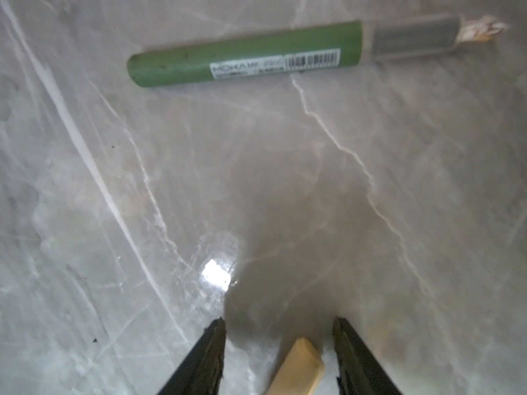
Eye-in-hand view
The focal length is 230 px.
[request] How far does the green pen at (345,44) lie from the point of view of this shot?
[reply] 0.073 metres or so.
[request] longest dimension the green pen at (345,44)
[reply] It comes to about 0.127 metres.
